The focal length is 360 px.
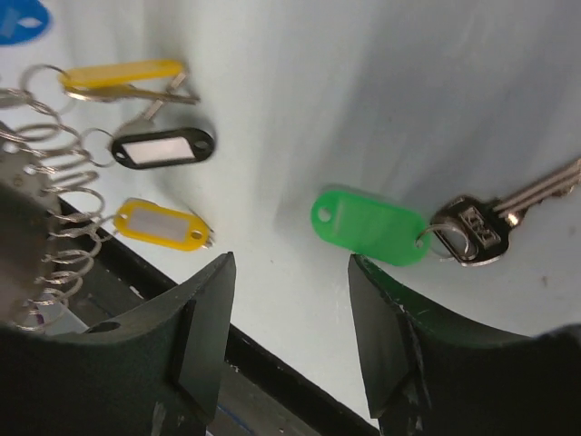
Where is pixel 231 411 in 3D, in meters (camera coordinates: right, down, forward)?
(-0.053, 0.159, 0.292)

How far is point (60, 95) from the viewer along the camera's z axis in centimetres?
22.2

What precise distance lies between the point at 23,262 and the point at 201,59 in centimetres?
11.5

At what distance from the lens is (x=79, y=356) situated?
44 mm

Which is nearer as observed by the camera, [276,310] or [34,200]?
[34,200]

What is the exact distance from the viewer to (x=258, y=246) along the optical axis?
0.609 ft

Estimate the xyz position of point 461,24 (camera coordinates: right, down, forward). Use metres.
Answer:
(0.048, -0.057, 0.102)

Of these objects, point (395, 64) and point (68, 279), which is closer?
point (395, 64)

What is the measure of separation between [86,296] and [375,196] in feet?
1.045

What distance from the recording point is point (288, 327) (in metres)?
0.204

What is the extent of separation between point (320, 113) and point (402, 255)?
0.064m

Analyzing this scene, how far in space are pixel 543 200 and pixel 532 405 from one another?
9.0 cm

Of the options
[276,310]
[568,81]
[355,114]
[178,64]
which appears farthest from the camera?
[276,310]

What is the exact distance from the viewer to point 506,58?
0.100 metres

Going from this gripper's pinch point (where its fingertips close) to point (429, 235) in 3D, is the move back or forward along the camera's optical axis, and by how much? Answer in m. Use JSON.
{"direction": "back", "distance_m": 0.018}

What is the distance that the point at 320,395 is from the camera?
23.5 cm

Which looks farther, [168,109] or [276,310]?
[276,310]

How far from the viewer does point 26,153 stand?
132mm

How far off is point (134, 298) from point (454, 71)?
278 mm

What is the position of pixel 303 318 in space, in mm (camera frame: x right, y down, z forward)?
(5, 54, 194)

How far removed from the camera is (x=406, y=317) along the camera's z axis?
8.1 cm

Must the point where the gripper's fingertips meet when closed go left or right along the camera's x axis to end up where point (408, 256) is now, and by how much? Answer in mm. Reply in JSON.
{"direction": "right", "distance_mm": 45}

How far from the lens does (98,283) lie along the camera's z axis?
314 mm

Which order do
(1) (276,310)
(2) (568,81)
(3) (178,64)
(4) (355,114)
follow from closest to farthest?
(2) (568,81), (4) (355,114), (3) (178,64), (1) (276,310)

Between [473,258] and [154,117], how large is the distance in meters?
0.161

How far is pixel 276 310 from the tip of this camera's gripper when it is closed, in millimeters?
64

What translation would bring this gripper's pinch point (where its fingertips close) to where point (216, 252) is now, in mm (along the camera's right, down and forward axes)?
(-44, 2, 56)
